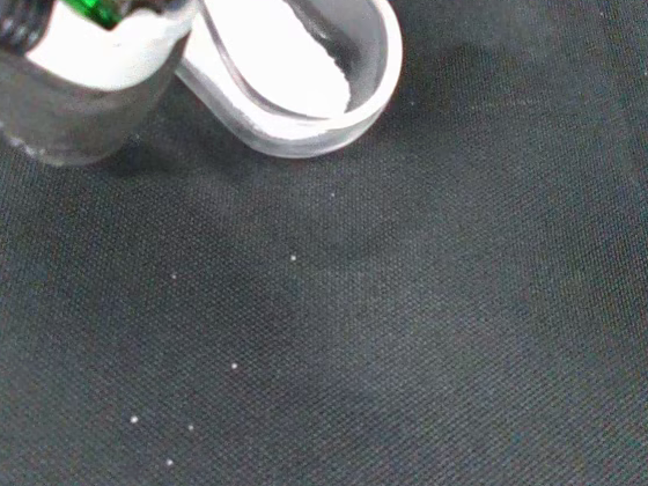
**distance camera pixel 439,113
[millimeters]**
141 millimeters

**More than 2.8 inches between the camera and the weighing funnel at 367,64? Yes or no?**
yes

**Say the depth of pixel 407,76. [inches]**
5.7 inches

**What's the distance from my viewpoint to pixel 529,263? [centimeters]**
12.8 centimeters

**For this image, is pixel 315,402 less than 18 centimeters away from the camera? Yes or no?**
yes

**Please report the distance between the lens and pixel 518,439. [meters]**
0.112 meters

